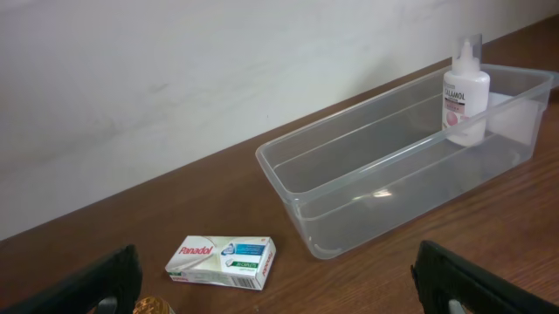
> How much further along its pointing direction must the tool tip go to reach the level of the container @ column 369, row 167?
6.1in
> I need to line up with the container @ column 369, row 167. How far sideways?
3.1in right
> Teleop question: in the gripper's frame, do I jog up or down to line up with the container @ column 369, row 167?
down
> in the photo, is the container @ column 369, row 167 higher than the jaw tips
yes
